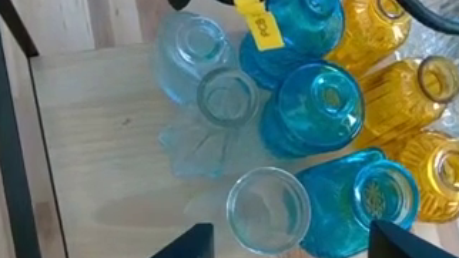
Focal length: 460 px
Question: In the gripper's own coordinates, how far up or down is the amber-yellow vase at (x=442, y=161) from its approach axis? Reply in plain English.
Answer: For the arm to point straight at the amber-yellow vase at (x=442, y=161), its up/down shift in the gripper frame is 6.1 cm down.

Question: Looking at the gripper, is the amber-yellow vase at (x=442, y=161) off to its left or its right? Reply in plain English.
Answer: To reach the amber-yellow vase at (x=442, y=161), the hand has to go right.

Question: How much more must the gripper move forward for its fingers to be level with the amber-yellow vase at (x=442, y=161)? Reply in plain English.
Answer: To be level with the amber-yellow vase at (x=442, y=161), the gripper must still advance 21.7 cm.

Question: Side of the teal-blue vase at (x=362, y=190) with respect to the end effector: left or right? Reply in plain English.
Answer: With respect to the fingers, the teal-blue vase at (x=362, y=190) is located on the right.

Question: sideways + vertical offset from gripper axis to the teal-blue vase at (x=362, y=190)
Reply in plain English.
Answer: Aligning the claw with the teal-blue vase at (x=362, y=190) in the end effector's frame takes 5.8 cm right and 5.9 cm down.

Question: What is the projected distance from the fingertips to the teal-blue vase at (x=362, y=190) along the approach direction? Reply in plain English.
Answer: The forward distance from the fingertips along the tool axis to the teal-blue vase at (x=362, y=190) is 16.3 cm.

